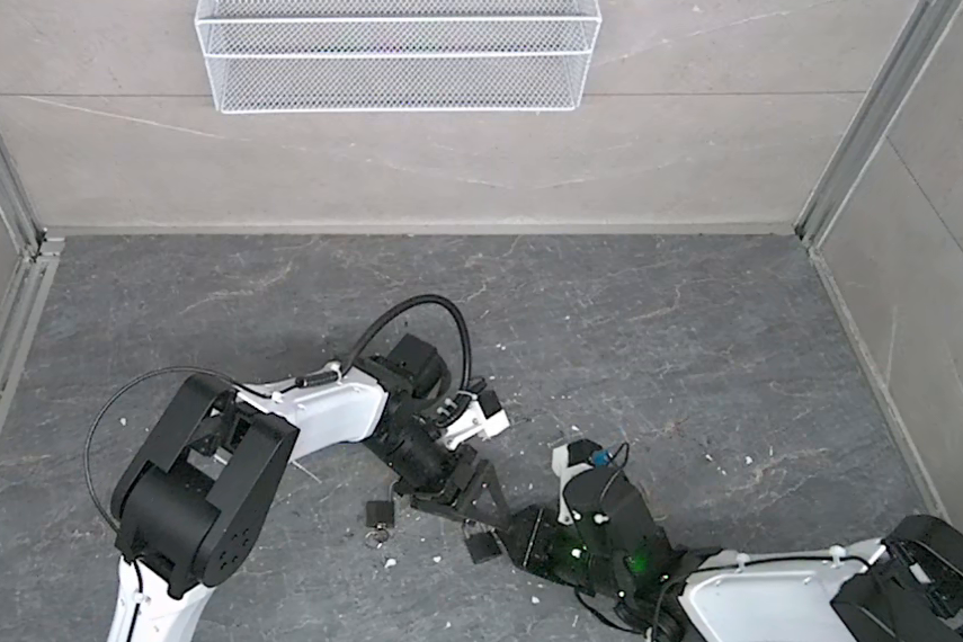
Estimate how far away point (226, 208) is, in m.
1.235
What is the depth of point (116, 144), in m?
1.142
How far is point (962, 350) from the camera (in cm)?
98.6
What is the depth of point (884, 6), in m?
0.995
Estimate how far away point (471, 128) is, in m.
1.133
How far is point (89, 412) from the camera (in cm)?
103.5
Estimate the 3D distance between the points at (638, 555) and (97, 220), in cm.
91.7
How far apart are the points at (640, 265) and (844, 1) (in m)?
0.415
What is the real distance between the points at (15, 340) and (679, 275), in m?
0.944
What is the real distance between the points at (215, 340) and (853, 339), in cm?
89.8
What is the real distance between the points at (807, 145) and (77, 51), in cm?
99.9
